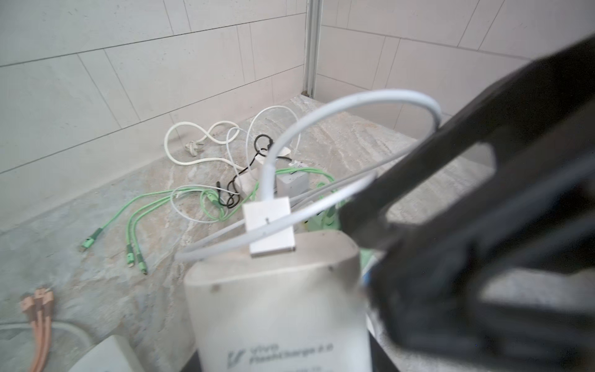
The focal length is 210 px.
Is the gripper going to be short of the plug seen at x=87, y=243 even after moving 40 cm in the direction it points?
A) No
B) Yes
A) No
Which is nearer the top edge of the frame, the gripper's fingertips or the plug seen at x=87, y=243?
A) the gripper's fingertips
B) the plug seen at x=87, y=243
B) the plug seen at x=87, y=243
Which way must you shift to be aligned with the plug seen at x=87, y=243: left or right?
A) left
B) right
A) left
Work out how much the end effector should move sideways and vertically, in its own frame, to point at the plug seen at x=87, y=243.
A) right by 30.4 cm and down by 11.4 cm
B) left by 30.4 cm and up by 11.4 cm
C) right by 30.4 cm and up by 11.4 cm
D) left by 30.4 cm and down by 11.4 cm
D) left by 30.4 cm and down by 11.4 cm
